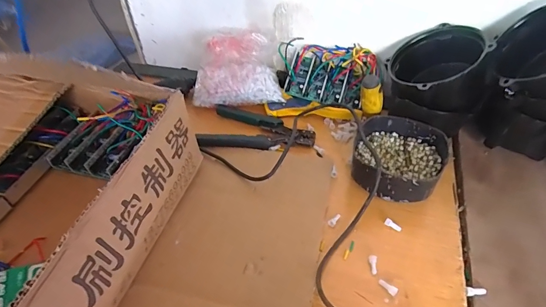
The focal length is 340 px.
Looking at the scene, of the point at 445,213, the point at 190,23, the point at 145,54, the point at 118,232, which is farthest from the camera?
the point at 145,54

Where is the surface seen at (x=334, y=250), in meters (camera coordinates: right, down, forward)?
(0.073, 0.115, 0.410)

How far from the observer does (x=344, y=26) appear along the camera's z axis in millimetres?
612

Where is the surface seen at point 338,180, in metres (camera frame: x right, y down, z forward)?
(0.093, 0.039, 0.489)

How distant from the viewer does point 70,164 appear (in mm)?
432

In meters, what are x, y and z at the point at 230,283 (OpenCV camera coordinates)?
(-0.048, 0.145, 0.382)

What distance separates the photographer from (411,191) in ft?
1.418

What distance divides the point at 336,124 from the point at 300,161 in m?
0.113

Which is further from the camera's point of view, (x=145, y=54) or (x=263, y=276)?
(x=145, y=54)

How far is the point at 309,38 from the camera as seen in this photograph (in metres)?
0.612

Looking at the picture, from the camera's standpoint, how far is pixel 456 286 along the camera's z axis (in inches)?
14.79

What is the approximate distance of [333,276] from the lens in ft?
1.263

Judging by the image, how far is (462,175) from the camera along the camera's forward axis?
0.496 m

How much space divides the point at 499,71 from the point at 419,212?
23.5cm

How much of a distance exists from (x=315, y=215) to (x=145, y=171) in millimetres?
216

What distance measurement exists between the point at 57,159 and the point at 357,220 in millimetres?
401

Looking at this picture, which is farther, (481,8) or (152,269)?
(481,8)

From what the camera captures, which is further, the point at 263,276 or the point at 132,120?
the point at 132,120

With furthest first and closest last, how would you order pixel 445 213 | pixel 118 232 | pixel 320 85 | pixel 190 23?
pixel 190 23, pixel 320 85, pixel 445 213, pixel 118 232

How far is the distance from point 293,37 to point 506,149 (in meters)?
0.385

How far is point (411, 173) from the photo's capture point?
0.462 m

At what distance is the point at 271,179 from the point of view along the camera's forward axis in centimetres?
48.1

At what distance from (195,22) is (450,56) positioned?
45.7 cm
